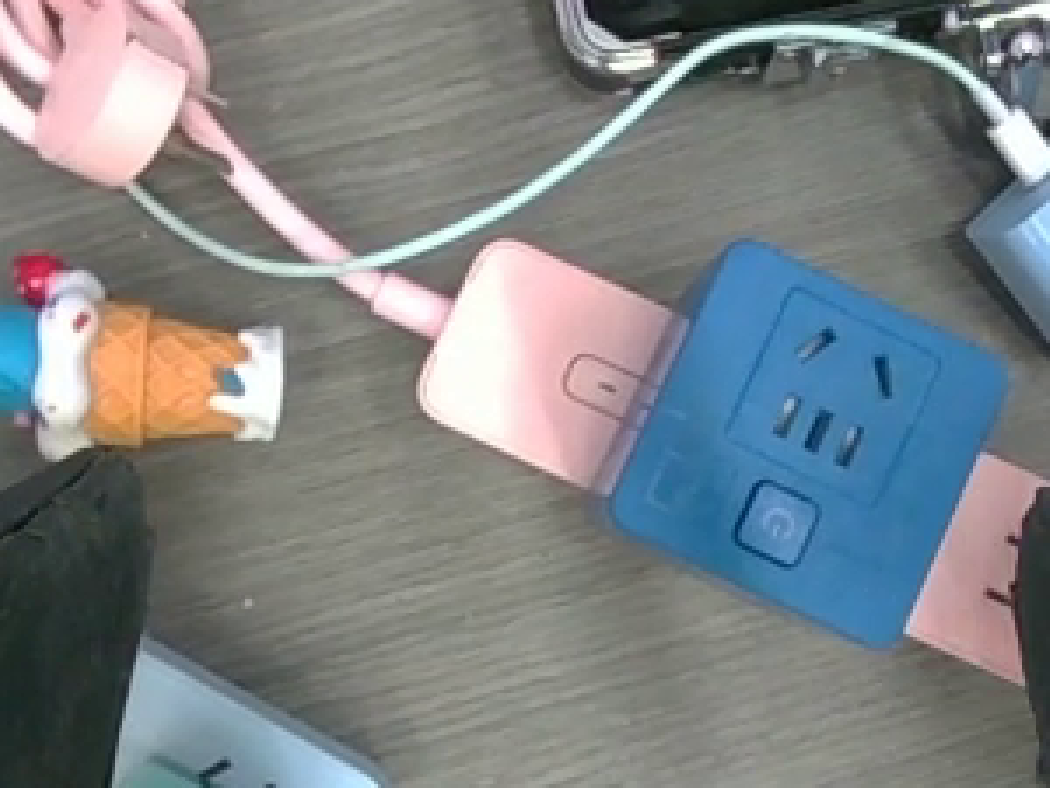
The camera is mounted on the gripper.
Say the depth of the pink power strip at (547, 344). A rough figure will do. 0.33 m
How much jaw opening does the blue cube socket at (806, 439) require? A rough figure will do. 0.06 m
